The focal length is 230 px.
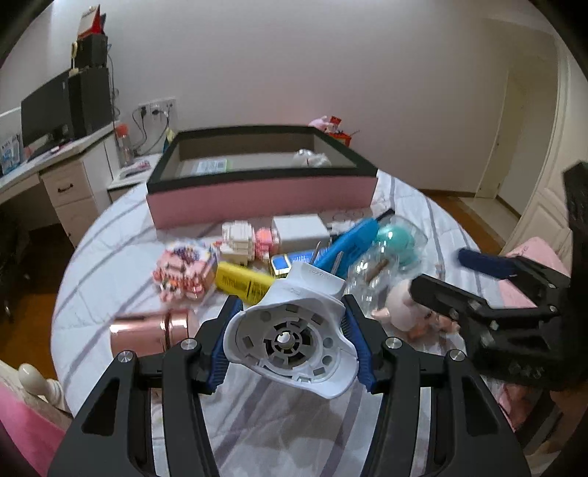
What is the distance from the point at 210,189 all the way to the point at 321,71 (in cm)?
138.4

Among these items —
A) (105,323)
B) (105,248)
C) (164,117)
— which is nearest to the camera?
(105,323)

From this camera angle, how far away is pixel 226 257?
0.187 metres

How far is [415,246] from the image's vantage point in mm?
218

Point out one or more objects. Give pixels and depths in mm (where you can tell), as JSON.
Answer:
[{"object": "striped bedsheet", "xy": [110, 257], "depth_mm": 183}, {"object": "white carton", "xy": [300, 229], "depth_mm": 216}, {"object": "clear plastic shell", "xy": [371, 271]}, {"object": "yellow marker", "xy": [244, 286], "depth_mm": 165}, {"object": "copper tin", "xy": [146, 332], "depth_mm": 99}, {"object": "pink brick model", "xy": [183, 269], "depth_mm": 163}]

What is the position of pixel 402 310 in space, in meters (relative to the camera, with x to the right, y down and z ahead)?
(0.082, 0.049, 0.142)

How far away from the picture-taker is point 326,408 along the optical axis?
10.9 cm

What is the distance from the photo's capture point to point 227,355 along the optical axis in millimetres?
79

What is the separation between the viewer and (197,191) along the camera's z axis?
0.716ft

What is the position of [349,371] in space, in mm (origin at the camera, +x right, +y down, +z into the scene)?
(25, 54, 80)

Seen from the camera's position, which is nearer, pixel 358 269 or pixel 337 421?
pixel 337 421

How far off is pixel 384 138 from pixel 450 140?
0.904 m

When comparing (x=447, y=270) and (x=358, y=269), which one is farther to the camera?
(x=447, y=270)

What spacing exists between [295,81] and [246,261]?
137.1cm

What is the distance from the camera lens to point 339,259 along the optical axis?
18.0cm

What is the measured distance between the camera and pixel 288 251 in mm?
206

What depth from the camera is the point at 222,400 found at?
0.354 ft

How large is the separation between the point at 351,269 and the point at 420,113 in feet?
6.498
